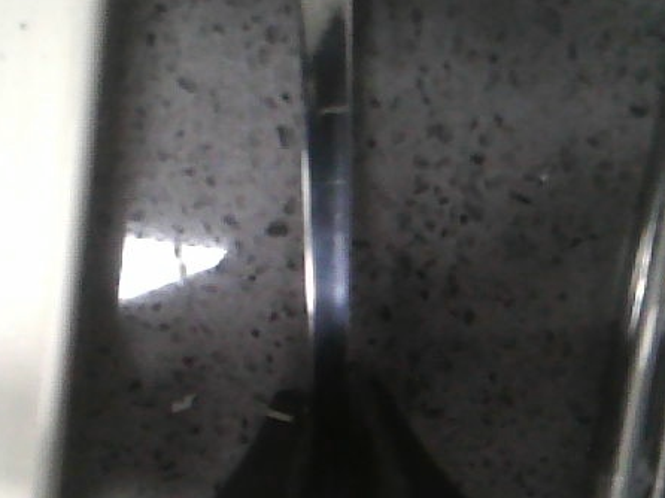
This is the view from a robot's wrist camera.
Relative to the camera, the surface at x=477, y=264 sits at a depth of 12.1 cm.
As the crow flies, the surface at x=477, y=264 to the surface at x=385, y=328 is 1.9 cm.
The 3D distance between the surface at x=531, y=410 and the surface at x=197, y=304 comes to 5.9 cm.
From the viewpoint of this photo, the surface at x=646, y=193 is 12.0 cm away.
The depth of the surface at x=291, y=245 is 12.0 cm.
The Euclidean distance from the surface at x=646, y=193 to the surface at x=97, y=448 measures 10.0 cm.
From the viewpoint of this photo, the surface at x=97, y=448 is 12.5 cm away.
